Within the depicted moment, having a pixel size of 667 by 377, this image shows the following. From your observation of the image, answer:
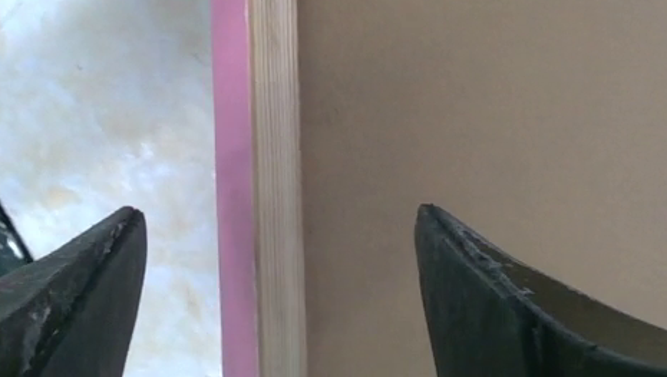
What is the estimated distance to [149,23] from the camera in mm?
337

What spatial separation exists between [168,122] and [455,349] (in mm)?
263

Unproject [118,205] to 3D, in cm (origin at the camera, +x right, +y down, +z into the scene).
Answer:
(-12.3, 1.0, 34.8)

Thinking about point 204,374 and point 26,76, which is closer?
point 26,76

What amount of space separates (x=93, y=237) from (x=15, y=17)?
0.273 metres

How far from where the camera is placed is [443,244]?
0.125 meters

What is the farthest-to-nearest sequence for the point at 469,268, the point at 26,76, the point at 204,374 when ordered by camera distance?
1. the point at 204,374
2. the point at 26,76
3. the point at 469,268

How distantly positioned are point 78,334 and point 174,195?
0.257m

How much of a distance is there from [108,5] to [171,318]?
0.182 m

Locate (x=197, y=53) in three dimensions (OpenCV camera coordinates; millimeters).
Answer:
(-77, -76, 341)

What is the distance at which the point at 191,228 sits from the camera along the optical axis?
0.353 metres

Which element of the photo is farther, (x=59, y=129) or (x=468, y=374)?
(x=59, y=129)

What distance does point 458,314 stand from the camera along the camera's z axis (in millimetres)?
115

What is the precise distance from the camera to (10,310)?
0.272 feet

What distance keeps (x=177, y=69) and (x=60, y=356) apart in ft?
0.888

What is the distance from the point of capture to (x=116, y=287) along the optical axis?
0.120 meters

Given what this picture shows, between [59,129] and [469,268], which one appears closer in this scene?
[469,268]

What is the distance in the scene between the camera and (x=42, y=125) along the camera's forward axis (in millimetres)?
339

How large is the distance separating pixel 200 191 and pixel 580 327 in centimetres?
29.0

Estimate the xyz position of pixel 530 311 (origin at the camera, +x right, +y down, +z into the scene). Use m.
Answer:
(0.026, 0.016, 0.087)

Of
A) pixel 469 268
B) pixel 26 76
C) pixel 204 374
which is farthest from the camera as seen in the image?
pixel 204 374

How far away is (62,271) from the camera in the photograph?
0.098 metres

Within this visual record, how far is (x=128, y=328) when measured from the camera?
129 millimetres
